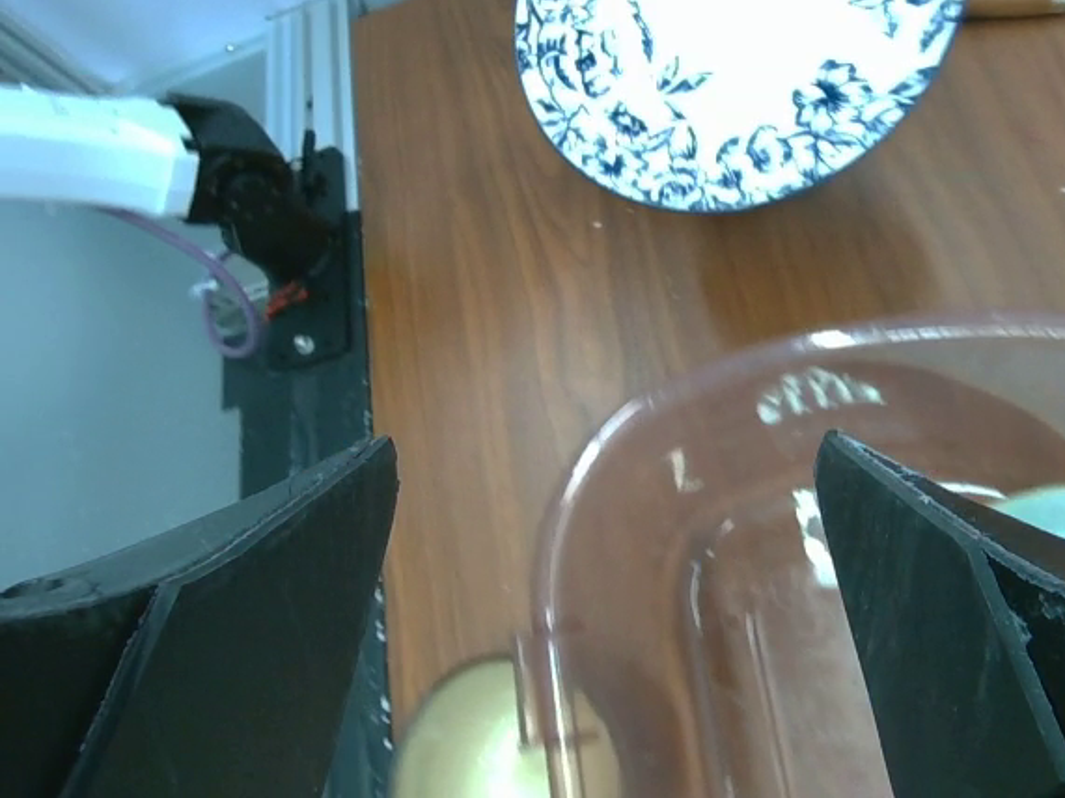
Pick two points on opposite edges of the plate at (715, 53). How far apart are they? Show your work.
Actual size ≈ 20.2 cm
Edge pixels: (517, 57), (942, 57)
Size in the image = 942 - 517 = 425 px
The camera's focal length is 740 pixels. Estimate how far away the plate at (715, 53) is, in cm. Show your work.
Depth = focal length × actual size / size in the image = 740 × 20.2 / 425 = 35.2 cm
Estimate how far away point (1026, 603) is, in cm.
7.4
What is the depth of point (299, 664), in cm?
10.3
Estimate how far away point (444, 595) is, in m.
0.479
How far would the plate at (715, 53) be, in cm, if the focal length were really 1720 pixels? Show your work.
Depth = focal length × actual size / size in the image = 1720 × 20.2 / 425 = 81.8 cm
